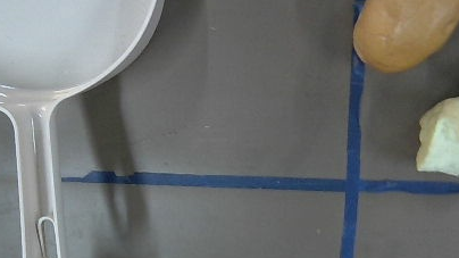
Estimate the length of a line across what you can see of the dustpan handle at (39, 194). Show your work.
Physical size ≈ 2.8 cm
Edges: (19, 196), (59, 194)
Size in the image = √((59 - 19)² + (196 - 194)²) = 40 px
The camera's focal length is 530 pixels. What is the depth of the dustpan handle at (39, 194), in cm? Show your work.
Depth = focal length × physical size / size in the image = 530 × 2.8 / 40 = 37.1 cm
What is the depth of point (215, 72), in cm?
41.3
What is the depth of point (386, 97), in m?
0.393
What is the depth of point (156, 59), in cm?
42.0
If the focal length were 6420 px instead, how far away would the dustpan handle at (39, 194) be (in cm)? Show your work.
Depth = focal length × physical size / size in the image = 6420 × 2.8 / 40 = 449.4 cm
